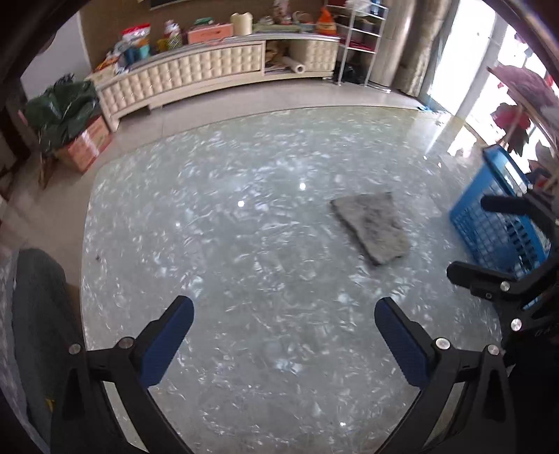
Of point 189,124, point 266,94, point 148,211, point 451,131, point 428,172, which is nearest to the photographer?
point 148,211

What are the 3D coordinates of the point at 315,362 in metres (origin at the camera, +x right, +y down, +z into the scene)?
(0.032, 0.124, 0.176)

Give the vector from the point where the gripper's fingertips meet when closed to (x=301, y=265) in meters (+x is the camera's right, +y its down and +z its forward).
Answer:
(0.021, -0.001, 0.092)

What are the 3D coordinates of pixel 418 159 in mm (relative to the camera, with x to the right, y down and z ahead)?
(265, -142, 335)

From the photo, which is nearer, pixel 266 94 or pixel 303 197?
pixel 303 197

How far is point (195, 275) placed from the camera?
207mm

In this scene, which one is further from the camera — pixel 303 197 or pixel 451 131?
pixel 451 131

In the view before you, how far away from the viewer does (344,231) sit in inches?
9.70

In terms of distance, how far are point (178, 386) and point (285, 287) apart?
0.153 m

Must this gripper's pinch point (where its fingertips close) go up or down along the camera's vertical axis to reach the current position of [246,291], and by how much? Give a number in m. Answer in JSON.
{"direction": "down", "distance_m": 0.023}

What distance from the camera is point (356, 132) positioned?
34.9 centimetres

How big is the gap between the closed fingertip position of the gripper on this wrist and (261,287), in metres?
0.082

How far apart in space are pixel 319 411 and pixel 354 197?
25.7 centimetres

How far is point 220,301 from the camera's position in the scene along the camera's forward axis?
7.78 inches

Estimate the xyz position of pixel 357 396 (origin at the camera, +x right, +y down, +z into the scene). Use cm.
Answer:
(7.6, 16.5, 15.9)

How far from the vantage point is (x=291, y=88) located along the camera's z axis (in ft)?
4.120

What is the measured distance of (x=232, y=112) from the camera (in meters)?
1.062

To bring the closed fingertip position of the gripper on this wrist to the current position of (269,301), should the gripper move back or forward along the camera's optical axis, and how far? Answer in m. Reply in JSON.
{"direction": "forward", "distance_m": 0.072}

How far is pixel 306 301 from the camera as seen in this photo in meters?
0.205

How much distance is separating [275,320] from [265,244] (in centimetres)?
8.1

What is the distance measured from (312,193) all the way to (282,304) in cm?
14.1

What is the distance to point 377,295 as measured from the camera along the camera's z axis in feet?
0.693

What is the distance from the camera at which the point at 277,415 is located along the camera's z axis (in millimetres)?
148

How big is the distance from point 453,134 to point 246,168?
0.616 metres

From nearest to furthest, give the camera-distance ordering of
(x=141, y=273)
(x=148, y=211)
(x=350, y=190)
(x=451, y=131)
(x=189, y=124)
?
1. (x=141, y=273)
2. (x=148, y=211)
3. (x=350, y=190)
4. (x=451, y=131)
5. (x=189, y=124)

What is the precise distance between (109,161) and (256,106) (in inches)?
36.37
